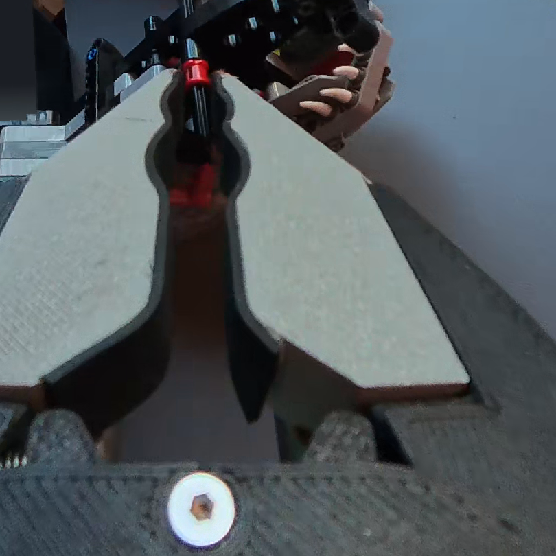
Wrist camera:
Guess how far point (422,507) is from the lens. Use cm. A rough figure will do. Don't use digits.
Six centimetres.
Please determine how far apart point (344,243) and point (200,238) are. Use cm. A rough figure will do. Don't use digits.
Sixteen centimetres.
I want to know how far point (90,306) is from the camera. Use cm. A rough figure will do. Don't use digits.
Seven centimetres.
